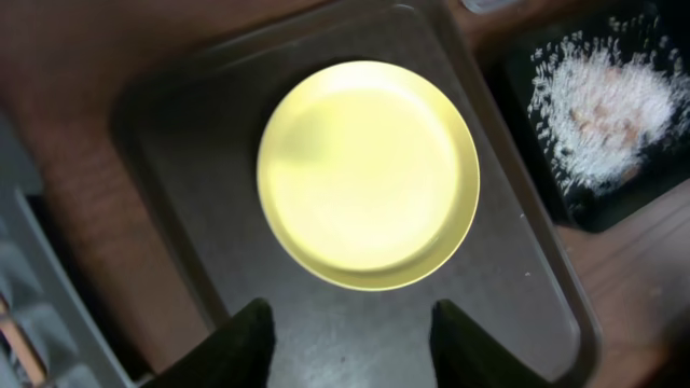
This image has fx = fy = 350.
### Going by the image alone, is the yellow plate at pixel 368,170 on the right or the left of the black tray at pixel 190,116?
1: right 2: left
1

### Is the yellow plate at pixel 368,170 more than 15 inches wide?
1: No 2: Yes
1

